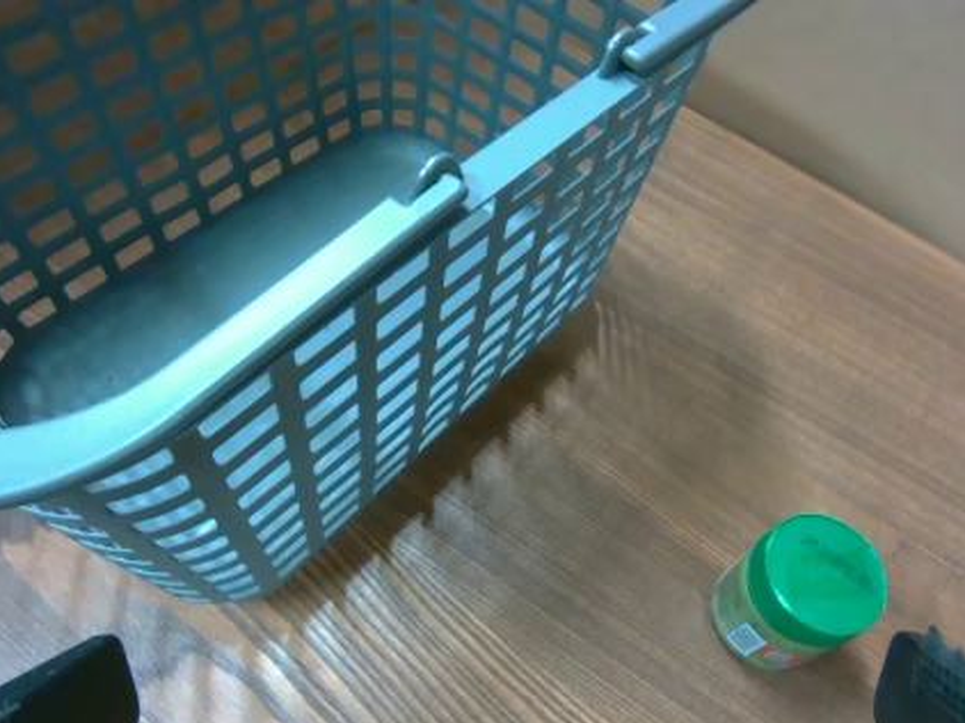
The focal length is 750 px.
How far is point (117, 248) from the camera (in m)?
0.486
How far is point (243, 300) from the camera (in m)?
0.506
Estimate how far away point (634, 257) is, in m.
0.595
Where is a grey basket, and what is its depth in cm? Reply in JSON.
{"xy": [190, 236], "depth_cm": 52.7}
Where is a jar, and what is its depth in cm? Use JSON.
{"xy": [799, 598], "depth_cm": 37.0}
